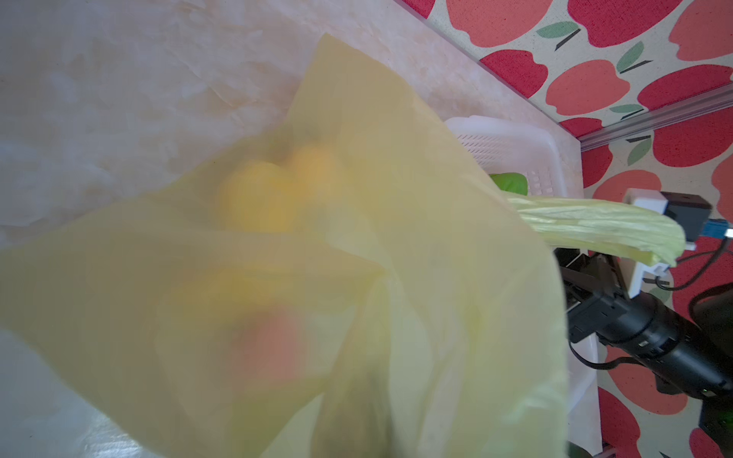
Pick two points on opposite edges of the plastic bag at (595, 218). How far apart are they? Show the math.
Actual span: about 4.0 cm
Edge pixels: (589, 249), (599, 199)
Span in pixels = sqrt((599 - 589)^2 + (249 - 199)^2) = 51 px
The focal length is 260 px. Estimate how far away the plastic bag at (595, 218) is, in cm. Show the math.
Depth = focal length * actual span / span in pixels = 260 * 4.0 / 51 = 20.4 cm
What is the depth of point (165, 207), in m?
0.23
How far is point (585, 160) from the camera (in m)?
0.76
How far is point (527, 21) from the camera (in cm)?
46.2
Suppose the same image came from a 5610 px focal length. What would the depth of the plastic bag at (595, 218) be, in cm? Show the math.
Depth = focal length * actual span / span in pixels = 5610 * 4.0 / 51 = 440.0 cm
